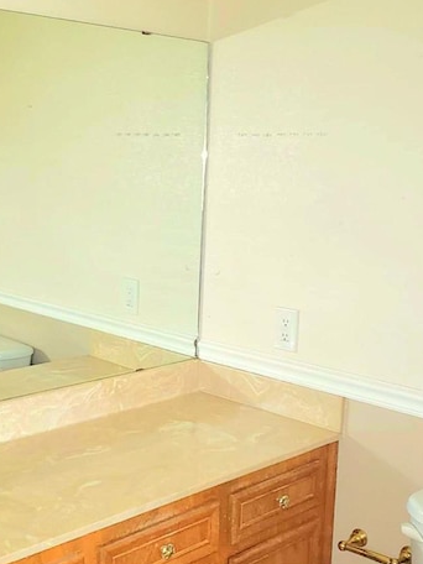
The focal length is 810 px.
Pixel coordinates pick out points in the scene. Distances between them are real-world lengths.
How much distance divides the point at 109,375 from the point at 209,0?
3.72 ft

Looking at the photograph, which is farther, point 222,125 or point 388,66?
point 222,125

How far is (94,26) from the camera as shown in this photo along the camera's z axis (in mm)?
2219

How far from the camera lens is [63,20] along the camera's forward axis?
84.0 inches

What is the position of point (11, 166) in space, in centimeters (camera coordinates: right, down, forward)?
(-53, -30, 215)

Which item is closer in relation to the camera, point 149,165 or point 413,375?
point 413,375

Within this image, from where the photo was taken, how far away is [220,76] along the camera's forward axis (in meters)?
2.45

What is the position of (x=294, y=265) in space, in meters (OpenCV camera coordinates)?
(0.23, -0.04, 2.30)

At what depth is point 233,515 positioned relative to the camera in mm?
1976

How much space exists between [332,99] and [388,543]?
1186mm

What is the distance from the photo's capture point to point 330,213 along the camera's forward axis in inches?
87.1

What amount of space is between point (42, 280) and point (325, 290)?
78 cm

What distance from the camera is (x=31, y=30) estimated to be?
2.08 m

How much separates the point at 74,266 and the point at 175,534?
0.89 m

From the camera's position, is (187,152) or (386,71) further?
(187,152)

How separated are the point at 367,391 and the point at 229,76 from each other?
99 cm

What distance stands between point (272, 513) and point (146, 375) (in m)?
0.59

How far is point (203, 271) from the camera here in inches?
100

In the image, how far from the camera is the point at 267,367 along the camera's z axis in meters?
2.39

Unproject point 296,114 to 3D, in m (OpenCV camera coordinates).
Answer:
(0.23, -0.45, 2.27)

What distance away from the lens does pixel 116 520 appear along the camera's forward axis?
5.51 feet
